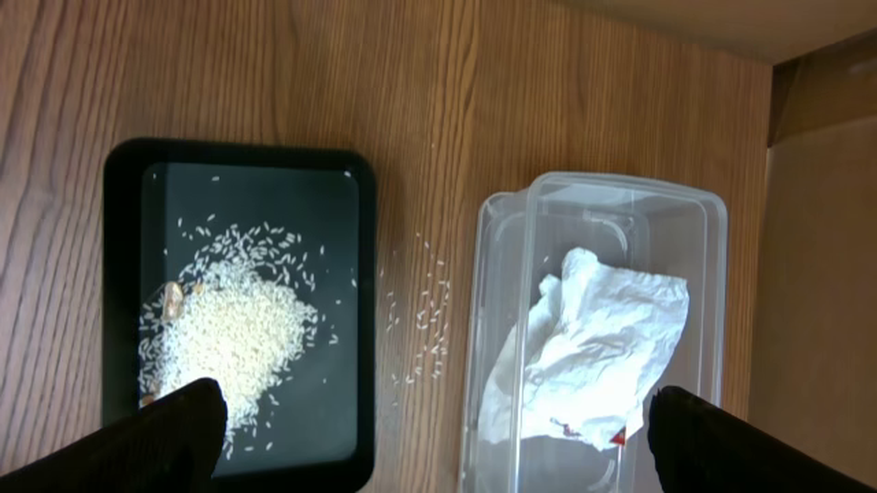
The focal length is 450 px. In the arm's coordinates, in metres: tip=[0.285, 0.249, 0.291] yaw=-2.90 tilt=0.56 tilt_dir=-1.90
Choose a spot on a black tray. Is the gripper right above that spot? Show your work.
Black tray: at (303, 189)
Spot straight below the gripper: (326, 289)
Error right in the image ~ -0.019 m
Error up in the image ~ 0.084 m
Image right, in the arm's axes = (cos(yaw), sin(yaw)) = (cos(-2.90), sin(-2.90)) = (-0.971, -0.239)
Image up, in the arm's axes = (-sin(yaw), cos(yaw)) = (0.239, -0.971)
Move = error right * image right + error up * image up = -0.019 * (-0.971, -0.239) + 0.084 * (0.239, -0.971) = (0.039, -0.077) m
New position = tip + move = (0.285, 0.249) + (0.039, -0.077) = (0.324, 0.172) m
Length of the move = sqrt(0.039**2 + (-0.077)**2) = 0.086 m
Lined up (within 0.02 m)? 0.086 >= 0.02, so no
